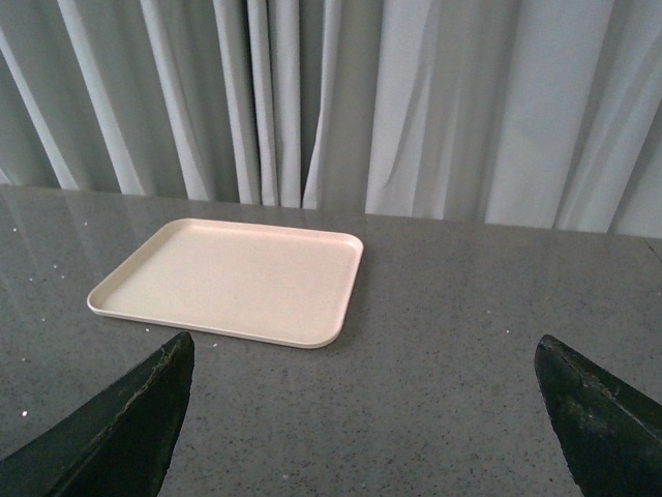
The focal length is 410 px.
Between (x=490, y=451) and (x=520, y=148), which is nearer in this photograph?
(x=490, y=451)

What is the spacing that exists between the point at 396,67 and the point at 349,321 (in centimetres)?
33.1

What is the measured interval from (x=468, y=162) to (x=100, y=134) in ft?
2.078

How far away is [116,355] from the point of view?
0.420 meters

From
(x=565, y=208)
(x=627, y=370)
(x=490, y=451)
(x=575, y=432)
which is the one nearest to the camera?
(x=575, y=432)

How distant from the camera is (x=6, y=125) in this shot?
74.8 cm

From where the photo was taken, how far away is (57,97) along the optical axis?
0.705 m

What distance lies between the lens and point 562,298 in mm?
496

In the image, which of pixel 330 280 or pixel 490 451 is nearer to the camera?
pixel 490 451

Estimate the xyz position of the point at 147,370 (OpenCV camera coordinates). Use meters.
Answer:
(-0.037, 0.023, 0.081)

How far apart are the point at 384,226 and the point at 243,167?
247 millimetres

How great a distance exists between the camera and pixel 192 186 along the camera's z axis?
2.392 ft

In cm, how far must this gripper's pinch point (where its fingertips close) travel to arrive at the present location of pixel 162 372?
4.5

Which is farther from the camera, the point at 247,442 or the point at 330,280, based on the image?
the point at 330,280

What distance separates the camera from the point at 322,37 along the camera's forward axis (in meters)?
0.554

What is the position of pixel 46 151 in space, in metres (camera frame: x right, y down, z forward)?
(-0.527, -0.188, 0.753)

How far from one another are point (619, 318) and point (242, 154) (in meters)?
0.559

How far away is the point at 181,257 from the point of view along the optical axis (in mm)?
574

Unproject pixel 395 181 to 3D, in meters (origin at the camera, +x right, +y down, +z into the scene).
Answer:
(0.099, -0.111, 0.636)

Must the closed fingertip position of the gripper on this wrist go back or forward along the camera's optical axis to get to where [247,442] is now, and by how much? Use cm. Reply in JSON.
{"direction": "forward", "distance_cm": 23.9}

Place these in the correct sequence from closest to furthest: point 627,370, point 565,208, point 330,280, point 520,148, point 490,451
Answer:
point 490,451, point 627,370, point 330,280, point 520,148, point 565,208

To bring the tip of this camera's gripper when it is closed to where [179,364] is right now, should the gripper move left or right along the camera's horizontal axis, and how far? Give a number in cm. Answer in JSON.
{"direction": "left", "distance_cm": 4.1}

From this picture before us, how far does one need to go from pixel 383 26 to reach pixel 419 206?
266 mm

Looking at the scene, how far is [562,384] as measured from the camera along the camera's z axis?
0.088m

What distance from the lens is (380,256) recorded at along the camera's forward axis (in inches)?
22.78

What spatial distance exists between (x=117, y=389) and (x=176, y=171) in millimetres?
731

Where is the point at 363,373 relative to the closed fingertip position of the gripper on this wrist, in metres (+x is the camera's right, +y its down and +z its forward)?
(0.023, 0.094, 0.300)
